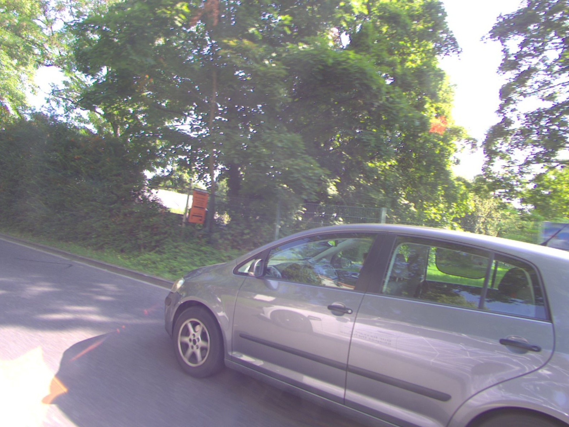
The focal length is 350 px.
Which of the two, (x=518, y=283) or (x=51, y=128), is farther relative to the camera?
(x=51, y=128)

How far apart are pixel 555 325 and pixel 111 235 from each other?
31.9 feet

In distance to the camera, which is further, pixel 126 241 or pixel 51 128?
pixel 51 128

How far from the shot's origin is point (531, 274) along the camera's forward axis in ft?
6.76

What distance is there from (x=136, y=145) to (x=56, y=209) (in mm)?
3568

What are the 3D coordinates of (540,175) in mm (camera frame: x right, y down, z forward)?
(10937, -1551, 14967)

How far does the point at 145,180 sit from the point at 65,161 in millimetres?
2277

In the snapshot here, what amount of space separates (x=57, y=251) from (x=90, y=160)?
2.60 meters

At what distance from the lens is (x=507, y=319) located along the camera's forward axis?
3208 mm

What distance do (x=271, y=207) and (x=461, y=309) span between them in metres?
5.64

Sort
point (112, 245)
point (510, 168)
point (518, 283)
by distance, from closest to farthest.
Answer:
point (518, 283) → point (112, 245) → point (510, 168)

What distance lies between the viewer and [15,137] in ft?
38.8

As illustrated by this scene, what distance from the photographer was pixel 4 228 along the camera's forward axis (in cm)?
1203

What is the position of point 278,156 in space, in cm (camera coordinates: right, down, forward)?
(-14, -128, 817)

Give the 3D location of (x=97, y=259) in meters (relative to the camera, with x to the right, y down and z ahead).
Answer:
(-4.70, 1.12, 8.83)

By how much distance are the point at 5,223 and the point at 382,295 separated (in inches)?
529

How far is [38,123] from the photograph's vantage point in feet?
38.0

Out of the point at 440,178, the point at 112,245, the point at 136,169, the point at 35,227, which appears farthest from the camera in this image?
the point at 440,178

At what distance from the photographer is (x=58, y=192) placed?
10788mm

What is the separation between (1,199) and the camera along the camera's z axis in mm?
12076

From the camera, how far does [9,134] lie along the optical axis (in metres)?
11.6

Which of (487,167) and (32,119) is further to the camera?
(487,167)

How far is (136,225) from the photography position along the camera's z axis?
9.37 meters
